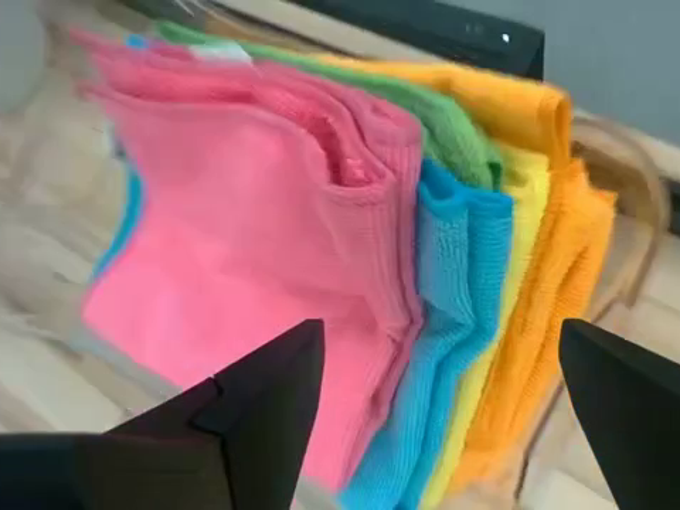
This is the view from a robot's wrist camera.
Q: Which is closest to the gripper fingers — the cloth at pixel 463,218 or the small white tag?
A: the cloth
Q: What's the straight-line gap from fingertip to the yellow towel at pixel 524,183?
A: 73 mm
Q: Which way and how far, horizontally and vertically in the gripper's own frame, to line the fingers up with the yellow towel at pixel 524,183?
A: right by 30 mm; up by 24 mm
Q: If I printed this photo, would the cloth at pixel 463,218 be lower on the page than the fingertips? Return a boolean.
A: false
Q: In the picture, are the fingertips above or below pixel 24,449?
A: above
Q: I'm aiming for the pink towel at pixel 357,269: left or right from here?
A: left
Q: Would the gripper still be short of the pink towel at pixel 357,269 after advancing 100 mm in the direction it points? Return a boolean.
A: false
